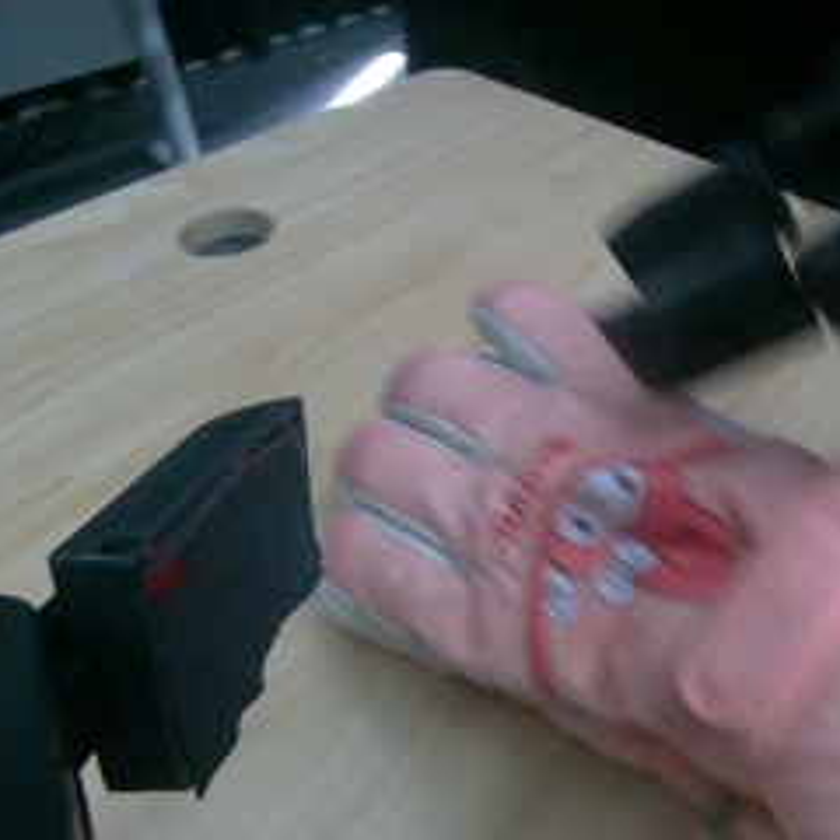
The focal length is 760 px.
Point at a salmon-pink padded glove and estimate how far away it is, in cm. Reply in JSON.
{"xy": [603, 551], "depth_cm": 18.4}
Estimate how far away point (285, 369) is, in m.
0.335
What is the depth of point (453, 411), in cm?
21.8
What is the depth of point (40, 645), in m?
0.063
